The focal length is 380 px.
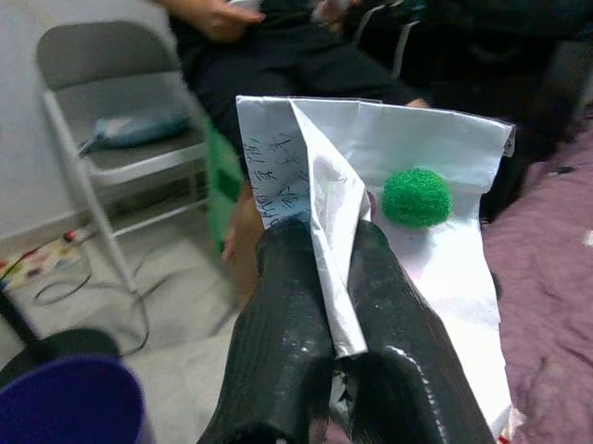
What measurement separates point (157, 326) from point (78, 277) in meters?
0.378

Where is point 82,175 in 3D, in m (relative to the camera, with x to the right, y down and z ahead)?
(-0.618, -0.128, 1.094)

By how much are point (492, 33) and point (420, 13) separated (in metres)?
0.217

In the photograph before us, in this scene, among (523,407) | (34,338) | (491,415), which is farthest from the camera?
(34,338)

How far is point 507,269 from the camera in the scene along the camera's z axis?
0.591 meters

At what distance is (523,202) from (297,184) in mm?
824

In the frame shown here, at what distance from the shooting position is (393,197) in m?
0.115

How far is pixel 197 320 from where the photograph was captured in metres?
1.063

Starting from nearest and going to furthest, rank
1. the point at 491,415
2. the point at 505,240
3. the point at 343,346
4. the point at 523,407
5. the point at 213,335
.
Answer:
1. the point at 343,346
2. the point at 491,415
3. the point at 523,407
4. the point at 505,240
5. the point at 213,335

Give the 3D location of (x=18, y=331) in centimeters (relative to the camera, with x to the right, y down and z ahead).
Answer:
(-60.4, 24.5, 82.5)

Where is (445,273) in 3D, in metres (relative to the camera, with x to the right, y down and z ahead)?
(0.050, 0.018, 0.126)

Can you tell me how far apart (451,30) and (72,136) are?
1.208 metres

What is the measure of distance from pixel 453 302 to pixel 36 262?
1498 millimetres

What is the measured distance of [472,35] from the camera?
0.975 metres

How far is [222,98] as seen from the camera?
2.736ft

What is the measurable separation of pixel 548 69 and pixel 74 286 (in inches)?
57.97

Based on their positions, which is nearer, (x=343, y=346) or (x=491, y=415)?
(x=343, y=346)

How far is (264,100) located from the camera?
0.274 feet

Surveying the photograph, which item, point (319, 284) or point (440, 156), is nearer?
point (319, 284)

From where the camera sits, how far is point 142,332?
40.64 inches

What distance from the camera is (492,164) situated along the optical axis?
0.113 meters

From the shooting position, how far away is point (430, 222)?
0.114 m

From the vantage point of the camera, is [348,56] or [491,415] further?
[348,56]
